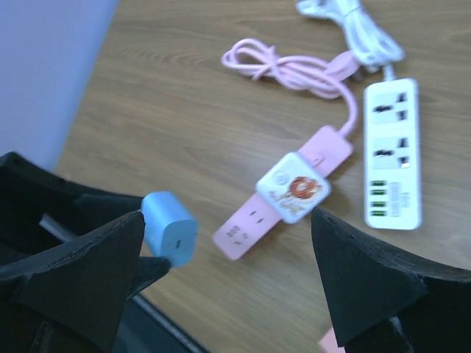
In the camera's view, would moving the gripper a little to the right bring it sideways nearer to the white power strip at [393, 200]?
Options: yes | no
yes

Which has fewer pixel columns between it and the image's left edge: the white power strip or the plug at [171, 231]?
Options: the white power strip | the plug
the plug

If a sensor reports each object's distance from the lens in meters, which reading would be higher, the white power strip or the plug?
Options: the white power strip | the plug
the white power strip

